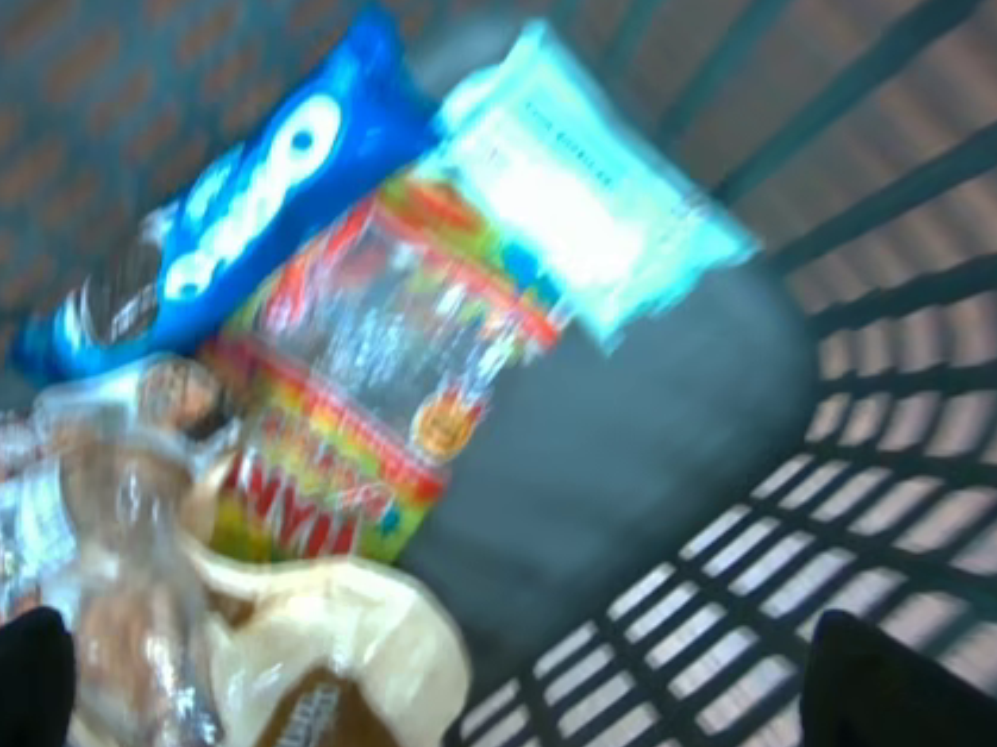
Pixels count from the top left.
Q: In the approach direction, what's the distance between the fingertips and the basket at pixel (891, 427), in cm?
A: ~15.9 cm
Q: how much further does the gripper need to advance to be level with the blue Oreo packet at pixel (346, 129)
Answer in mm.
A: ~233 mm
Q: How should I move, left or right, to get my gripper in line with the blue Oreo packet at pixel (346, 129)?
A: left
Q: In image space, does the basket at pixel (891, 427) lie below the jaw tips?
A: no
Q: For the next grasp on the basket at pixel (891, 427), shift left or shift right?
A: right
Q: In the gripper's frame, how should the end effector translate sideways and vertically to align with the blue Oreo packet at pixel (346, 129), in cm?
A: left by 3.1 cm, then up by 2.9 cm
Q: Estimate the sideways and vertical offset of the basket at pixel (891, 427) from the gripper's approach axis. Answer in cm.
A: right by 15.9 cm, then down by 5.8 cm
